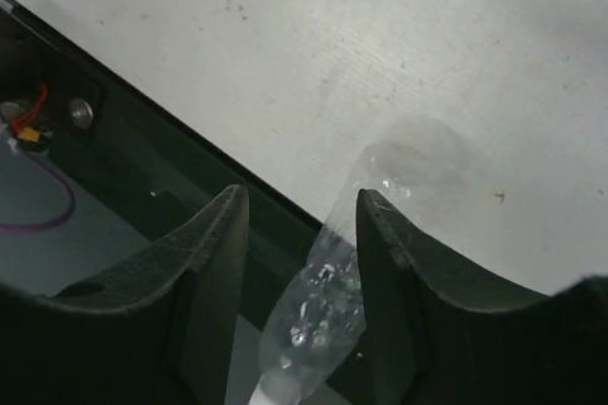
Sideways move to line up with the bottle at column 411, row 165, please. 0.078 metres right.
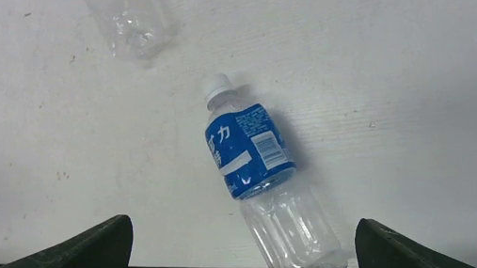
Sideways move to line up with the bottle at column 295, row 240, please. 0.045 metres right.
